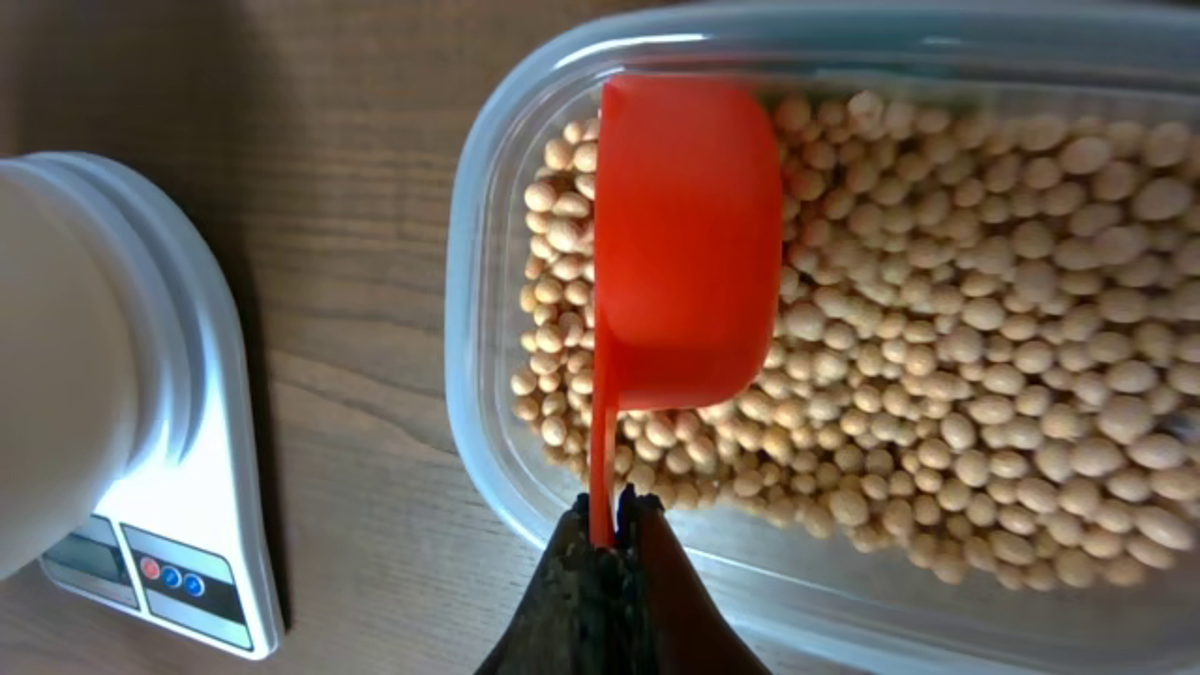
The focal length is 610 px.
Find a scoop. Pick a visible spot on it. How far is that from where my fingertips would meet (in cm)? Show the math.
Where the fingertips would meet: pixel (593, 558), depth ≈ 9.5 cm
Scoop: pixel (689, 194), depth ≈ 9.3 cm
Forward = object depth - fingertip depth = 9.3 - 9.5 = -0.2 cm
Right of the fingertips ≈ 1.5 cm
Down from the fingertips ≈ -5.6 cm
Distance = sqrt(forward^2 + right^2 + down^2) = sqrt((-0.2)^2 + 1.5^2 + (-5.6)^2) = 5.8 cm
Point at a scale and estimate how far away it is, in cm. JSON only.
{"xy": [164, 555], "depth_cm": 27.2}
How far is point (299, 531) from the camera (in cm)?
26.7
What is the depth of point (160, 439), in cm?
23.0
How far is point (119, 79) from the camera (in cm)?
24.3
